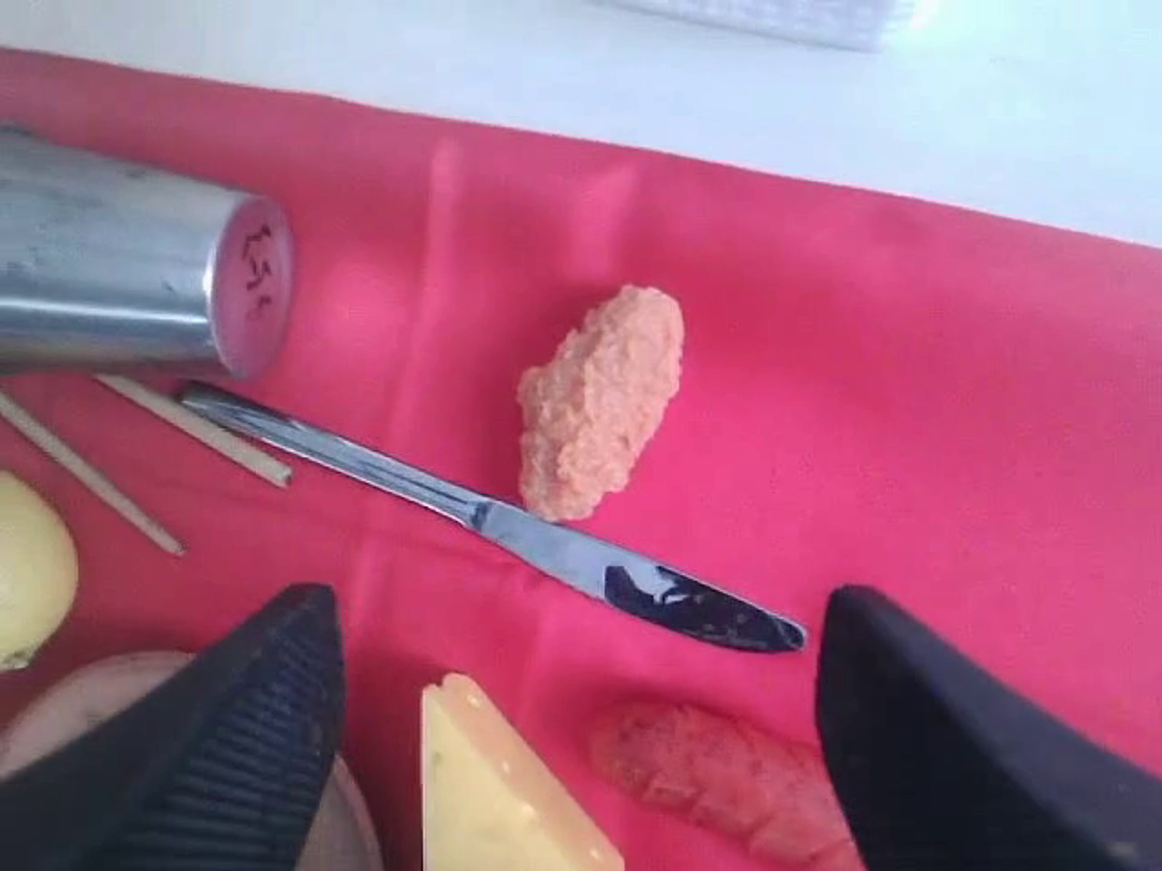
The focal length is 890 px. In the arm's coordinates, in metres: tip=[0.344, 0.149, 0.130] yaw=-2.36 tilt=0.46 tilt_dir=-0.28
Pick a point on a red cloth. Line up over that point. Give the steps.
Red cloth: pixel (917, 407)
Spot straight below the gripper: (682, 534)
Offset right in the picture ≈ 0.063 m
Offset up in the picture ≈ 0.037 m
Picture right, in the arm's axes = (cos(yaw), sin(yaw)) = (cos(-2.36), sin(-2.36)) = (-0.710, -0.704)
Picture up, in the arm's axes = (-sin(yaw), cos(yaw)) = (0.704, -0.710)
Move = offset right × picture right + offset up × picture up = 0.063 × (-0.710, -0.704) + 0.037 × (0.704, -0.710) = (-0.019, -0.071) m
Goal = tip + move = (0.344, 0.149) + (-0.019, -0.071) = (0.325, 0.078) m
Length of the move = √((-0.019)² + (-0.071)²) = 0.073 m
Lined up before the move (within 0.02 m)? 0.073 ≥ 0.02, so no
